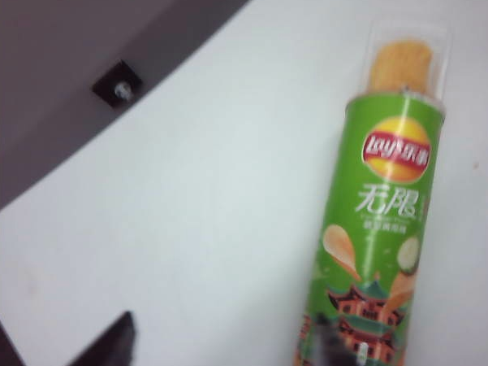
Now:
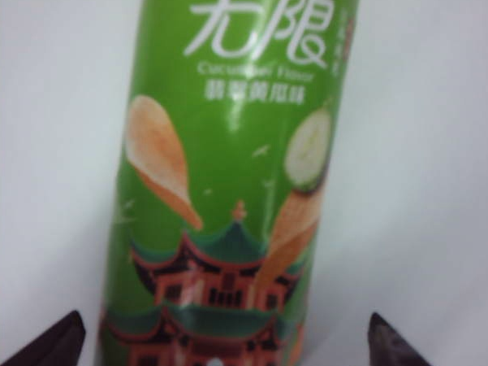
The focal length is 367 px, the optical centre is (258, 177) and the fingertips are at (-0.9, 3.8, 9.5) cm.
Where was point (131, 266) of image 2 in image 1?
[327, 296]
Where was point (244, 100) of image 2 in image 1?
[379, 229]
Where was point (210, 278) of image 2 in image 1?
[363, 304]
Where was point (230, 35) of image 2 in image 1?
[374, 204]
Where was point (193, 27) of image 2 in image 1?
[359, 200]
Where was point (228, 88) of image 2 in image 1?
[373, 224]
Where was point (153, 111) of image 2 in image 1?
[339, 231]
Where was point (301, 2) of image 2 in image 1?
[404, 193]
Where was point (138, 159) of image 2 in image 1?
[331, 250]
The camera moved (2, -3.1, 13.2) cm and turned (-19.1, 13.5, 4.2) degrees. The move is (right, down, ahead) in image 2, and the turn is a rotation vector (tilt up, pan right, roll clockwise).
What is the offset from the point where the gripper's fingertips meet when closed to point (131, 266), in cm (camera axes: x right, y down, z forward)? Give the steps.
In image 1: (327, 296)
Lens distortion: small
Without the rotation = (327, 296) rotated by (19.1, -13.5, -4.2) degrees = (241, 167)
Disparity in x = 241 − 131 = 110 px
Pixels from centre = 241 − 258 = -17 px
Depth = (focal length × move right − pixels from centre × move ahead) / disparity = (367 × 2 − (-17) × 13.2) / 110 = (734 − (-224.4)) / 110 = 958.4 / 110 = 8.7 cm
Right of the camera = (x − centre x) × depth / focal length = (131 − 258) × 8.7 / 367 = -3.0 cm
Down from the camera = (y − centre y) × depth / focal length = (266 − 177) × 8.7 / 367 = 2.1 cm
Offset = (right, down, depth) − fingertips = (-3.0, 2.1, 8.7) − (-0.9, 3.8, 9.5) = (-2.1, -1.7, -0.8) cm
Is that point where the fingertips would close? no
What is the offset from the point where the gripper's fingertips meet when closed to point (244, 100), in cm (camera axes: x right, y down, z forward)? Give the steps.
In image 1: (379, 229)
Lens distortion: small
Without the rotation = (379, 229) rotated by (19.1, -13.5, -4.2) degrees = (288, 100)
Disparity in x = 288 − 244 = 44 px
Pixels from centre = 288 − 258 = 30 px
Depth = (focal length × move right − pixels from centre × move ahead) / disparity = (367 × 2 − 30 × 13.2) / 44 = (734 − 396) / 44 = 338 / 44 = 7.7 cm
Right of the camera = (x − centre x) × depth / focal length = (244 − 258) × 7.7 / 367 = -0.3 cm
Down from the camera = (y − centre y) × depth / focal length = (100 − 177) × 7.7 / 367 = -1.6 cm
Offset = (right, down, depth) − fingertips = (-0.3, -1.6, 7.7) − (-0.9, 3.8, 9.5) = (0.6, -5.4, -1.8) cm
Is that point where the fingertips would close? no
